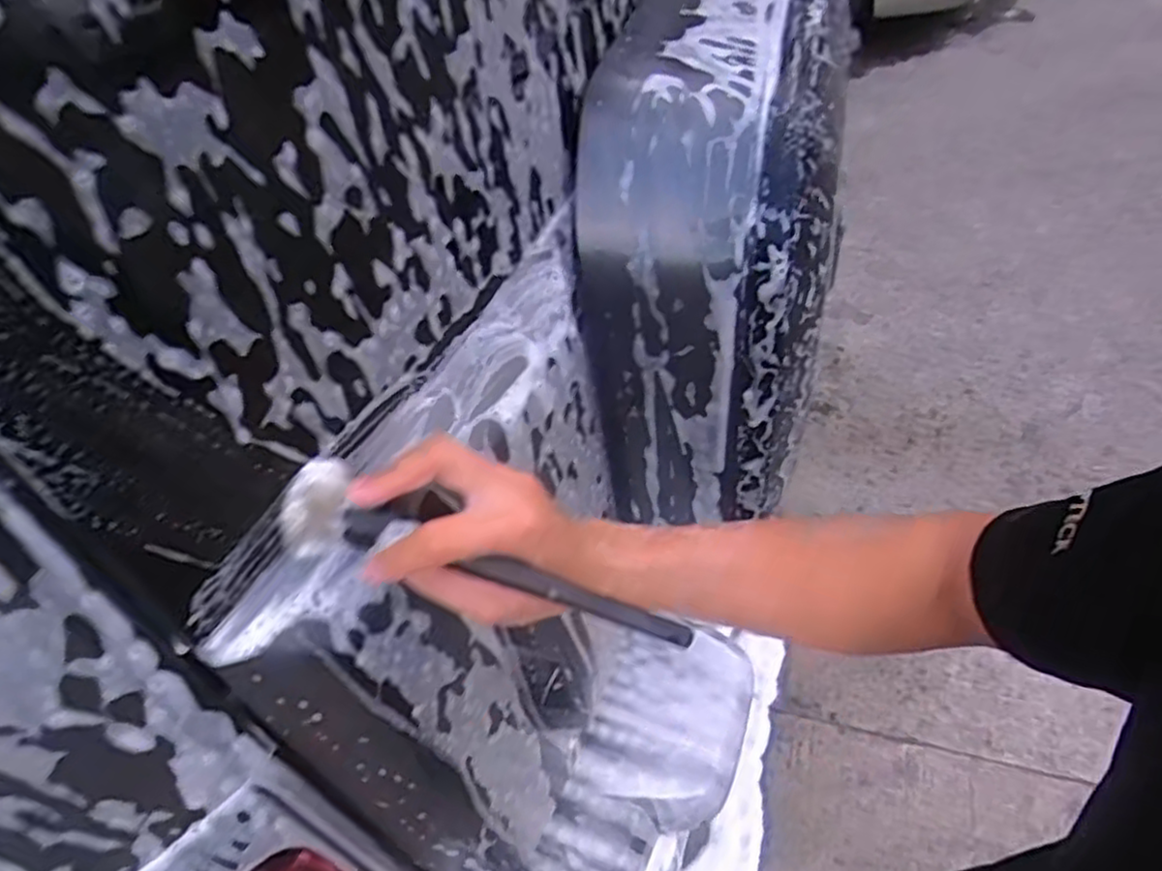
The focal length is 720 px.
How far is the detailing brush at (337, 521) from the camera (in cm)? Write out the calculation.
Edges: (279, 528), (688, 625)
Physical size parallel to the image plane ≈ 21.8 cm
Size in the image = √((688 − 279)² + (625 − 528)²) = 420 px
Distance = focal length × physical size ÷ size in the image = 720 × 21.8 ÷ 420 = 37.4 cm
